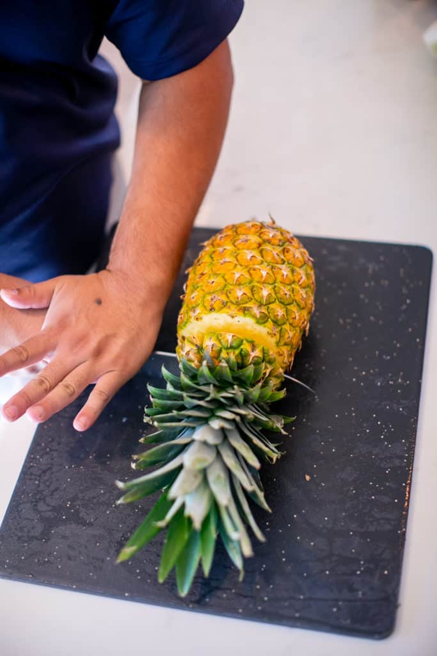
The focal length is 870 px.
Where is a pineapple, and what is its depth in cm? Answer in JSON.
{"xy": [221, 398], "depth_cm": 65.7}
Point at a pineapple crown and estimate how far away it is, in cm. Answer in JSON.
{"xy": [205, 464], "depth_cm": 61.8}
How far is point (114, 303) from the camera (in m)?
0.780
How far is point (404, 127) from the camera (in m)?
0.982
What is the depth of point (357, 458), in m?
0.730
